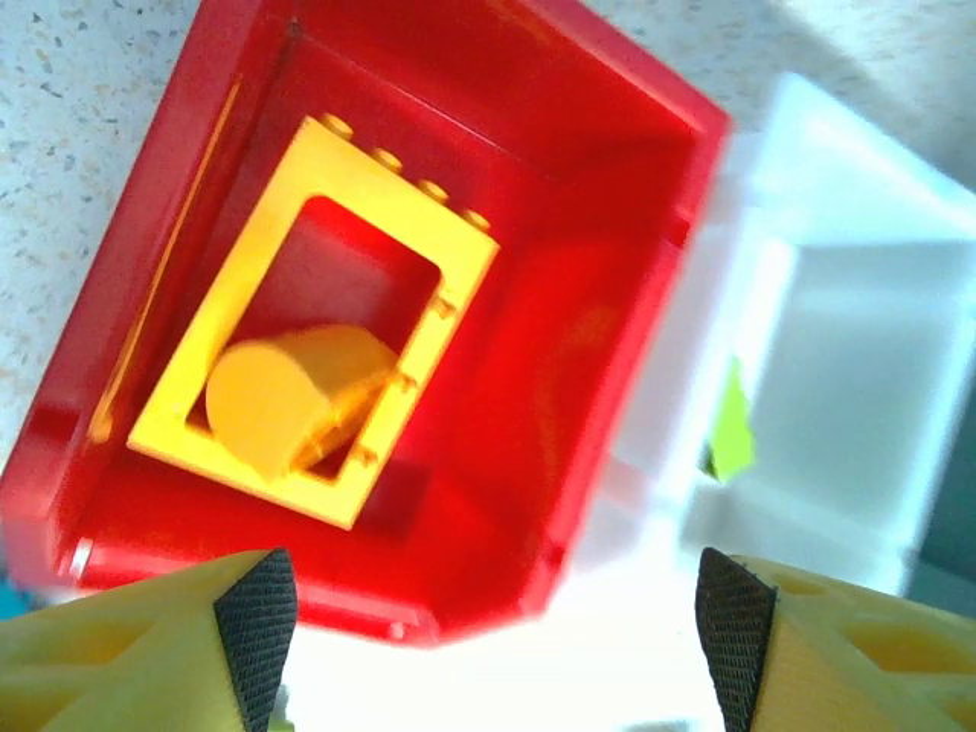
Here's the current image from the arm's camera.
Where the red container at (595, 231) is the reference, is the rounded orange lego at (290, 401) right or left of it in the photo?
left
In the image, to move the red container at (595, 231) to the rounded orange lego at (290, 401), is the direction down or up?
down
